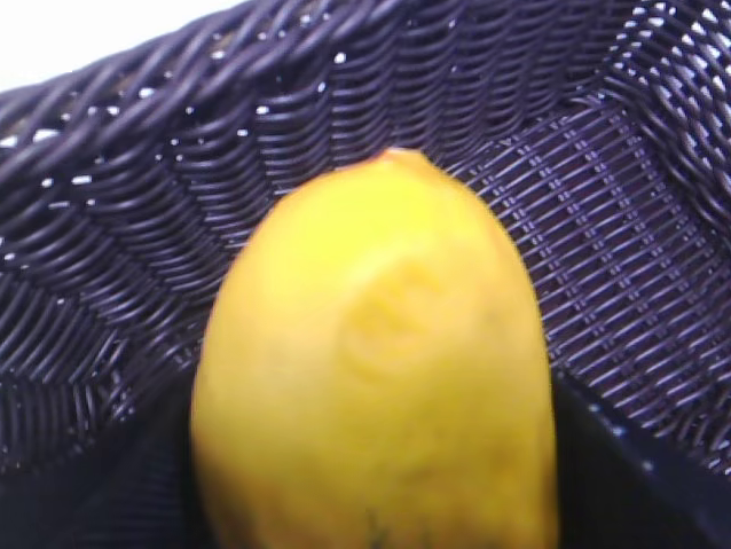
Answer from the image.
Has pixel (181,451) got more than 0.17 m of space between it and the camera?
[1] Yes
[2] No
2
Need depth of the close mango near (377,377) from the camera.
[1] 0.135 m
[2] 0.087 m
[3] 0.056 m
2
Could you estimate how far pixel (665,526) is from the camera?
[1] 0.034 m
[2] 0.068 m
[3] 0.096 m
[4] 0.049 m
2
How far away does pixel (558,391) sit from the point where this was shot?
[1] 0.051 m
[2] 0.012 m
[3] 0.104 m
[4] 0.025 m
3
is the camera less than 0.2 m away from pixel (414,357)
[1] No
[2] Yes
2
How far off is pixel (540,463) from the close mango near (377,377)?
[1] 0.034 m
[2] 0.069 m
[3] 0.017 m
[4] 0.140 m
1
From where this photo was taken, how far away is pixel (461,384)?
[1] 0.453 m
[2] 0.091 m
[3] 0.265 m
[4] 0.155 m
2
